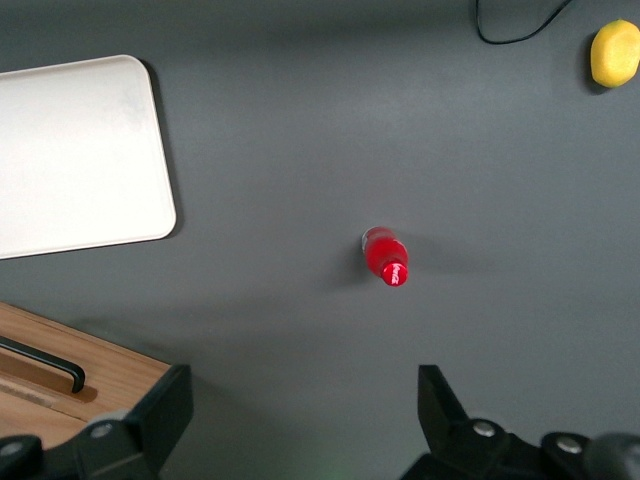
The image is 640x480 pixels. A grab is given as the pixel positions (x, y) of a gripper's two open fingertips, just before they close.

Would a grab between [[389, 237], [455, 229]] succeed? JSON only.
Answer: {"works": false, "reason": "misses"}

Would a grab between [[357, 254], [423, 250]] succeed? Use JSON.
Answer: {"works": false, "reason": "slips"}

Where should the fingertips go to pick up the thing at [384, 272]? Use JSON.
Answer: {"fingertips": [[369, 274], [410, 251]]}

